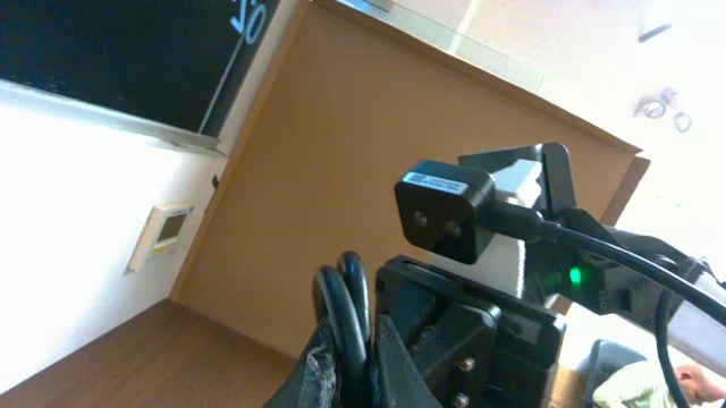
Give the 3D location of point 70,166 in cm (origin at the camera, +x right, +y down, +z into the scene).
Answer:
(-33.9, -4.5, 42.2)

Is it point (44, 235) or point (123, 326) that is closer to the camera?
point (44, 235)

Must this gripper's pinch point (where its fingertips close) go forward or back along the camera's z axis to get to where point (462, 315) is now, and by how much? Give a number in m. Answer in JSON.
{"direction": "forward", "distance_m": 0.081}

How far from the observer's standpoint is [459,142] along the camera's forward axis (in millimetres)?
850

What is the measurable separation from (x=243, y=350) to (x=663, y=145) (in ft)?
8.390

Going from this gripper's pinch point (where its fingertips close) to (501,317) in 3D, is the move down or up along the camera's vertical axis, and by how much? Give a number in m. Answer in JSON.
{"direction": "down", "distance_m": 0.023}

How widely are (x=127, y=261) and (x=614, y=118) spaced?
249.5 centimetres

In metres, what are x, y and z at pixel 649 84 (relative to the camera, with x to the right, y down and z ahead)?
(1.679, -0.710, 2.140)

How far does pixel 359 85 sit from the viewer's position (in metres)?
0.856

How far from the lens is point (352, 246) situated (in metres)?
0.882

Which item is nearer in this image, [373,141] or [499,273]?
[499,273]

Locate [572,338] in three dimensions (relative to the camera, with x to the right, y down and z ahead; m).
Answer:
(1.430, 0.914, 2.504)

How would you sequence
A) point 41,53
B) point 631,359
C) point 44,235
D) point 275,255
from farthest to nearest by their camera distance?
point 631,359, point 275,255, point 44,235, point 41,53

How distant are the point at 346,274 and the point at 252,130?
0.846m

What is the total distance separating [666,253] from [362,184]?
0.666 meters

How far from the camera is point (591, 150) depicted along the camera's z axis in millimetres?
817

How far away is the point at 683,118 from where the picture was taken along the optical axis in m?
2.163

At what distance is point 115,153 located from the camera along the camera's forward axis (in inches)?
19.19

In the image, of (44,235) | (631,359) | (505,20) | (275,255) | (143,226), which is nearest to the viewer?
(44,235)

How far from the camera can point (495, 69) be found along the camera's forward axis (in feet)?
6.796

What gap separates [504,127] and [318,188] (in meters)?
0.452

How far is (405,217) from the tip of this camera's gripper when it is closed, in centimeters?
10.5

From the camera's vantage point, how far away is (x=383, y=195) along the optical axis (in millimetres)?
870

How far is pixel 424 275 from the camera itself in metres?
0.208

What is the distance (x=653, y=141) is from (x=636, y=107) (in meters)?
0.231

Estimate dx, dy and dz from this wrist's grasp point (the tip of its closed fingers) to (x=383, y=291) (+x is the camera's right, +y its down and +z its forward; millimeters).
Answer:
(13, 17, 118)

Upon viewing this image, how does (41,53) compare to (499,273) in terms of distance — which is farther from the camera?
(41,53)
